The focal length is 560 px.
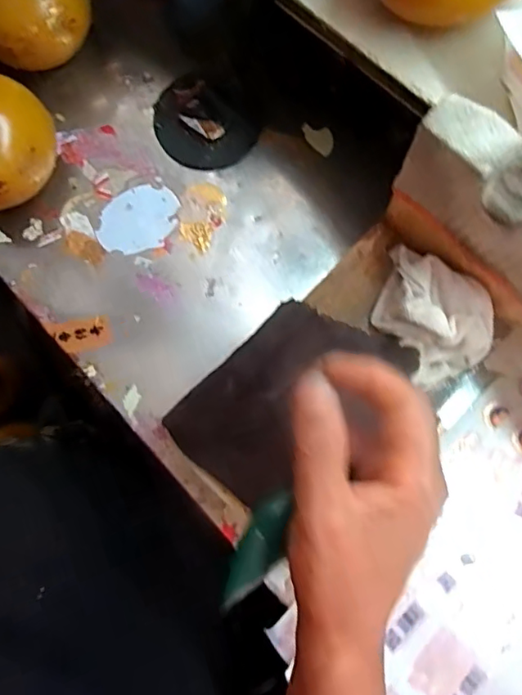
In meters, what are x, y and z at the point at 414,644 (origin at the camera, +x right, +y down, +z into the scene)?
(0.104, 0.201, 0.377)

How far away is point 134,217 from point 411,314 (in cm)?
23.8

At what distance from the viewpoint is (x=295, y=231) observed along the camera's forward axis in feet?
1.505

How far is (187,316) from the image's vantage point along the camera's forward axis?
44.6 centimetres

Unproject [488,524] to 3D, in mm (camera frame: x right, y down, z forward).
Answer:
(164, 127, 401)

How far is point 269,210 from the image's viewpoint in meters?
0.465

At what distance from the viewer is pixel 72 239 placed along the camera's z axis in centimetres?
45.7

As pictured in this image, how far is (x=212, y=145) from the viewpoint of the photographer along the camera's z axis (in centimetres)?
46.9

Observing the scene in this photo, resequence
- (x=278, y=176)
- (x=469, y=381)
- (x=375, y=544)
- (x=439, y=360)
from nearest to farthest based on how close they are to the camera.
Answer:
1. (x=375, y=544)
2. (x=439, y=360)
3. (x=469, y=381)
4. (x=278, y=176)

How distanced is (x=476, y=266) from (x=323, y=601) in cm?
23.3

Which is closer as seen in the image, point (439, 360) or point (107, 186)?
point (439, 360)

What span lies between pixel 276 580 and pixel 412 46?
356mm

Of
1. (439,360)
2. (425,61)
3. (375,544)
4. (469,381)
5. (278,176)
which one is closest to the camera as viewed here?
(375,544)

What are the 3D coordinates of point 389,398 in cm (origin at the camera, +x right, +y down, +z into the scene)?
(5.8, 2.3, 25.2)

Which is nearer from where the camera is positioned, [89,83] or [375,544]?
[375,544]

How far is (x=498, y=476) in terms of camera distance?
16.16 inches

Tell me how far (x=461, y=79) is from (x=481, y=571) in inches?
12.81

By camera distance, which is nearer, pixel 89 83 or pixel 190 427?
pixel 190 427

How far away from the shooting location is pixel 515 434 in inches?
16.50

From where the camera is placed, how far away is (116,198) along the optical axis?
46.4cm

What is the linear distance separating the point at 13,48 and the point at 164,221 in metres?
0.185

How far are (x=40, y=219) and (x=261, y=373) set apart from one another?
0.232 m

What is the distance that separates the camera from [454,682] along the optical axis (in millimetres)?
372
